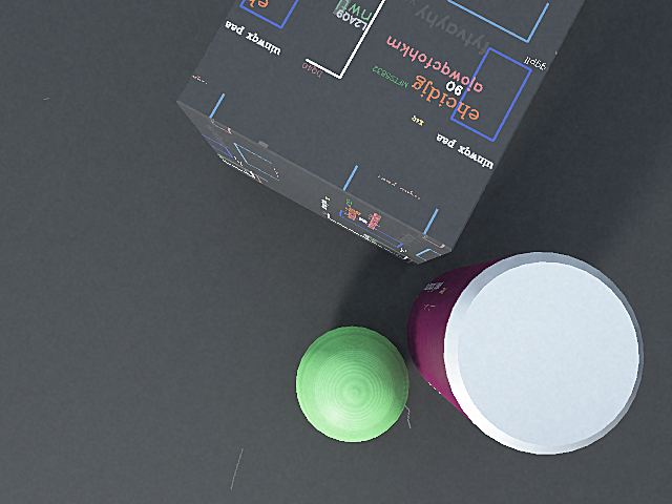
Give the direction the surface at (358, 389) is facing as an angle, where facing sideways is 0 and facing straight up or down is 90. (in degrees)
83

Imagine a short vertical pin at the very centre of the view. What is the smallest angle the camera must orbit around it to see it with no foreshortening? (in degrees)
85

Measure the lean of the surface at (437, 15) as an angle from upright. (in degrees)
90

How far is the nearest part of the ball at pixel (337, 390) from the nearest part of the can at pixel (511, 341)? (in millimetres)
7

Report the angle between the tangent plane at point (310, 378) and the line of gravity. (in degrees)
40

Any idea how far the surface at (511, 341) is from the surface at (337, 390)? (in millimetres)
87

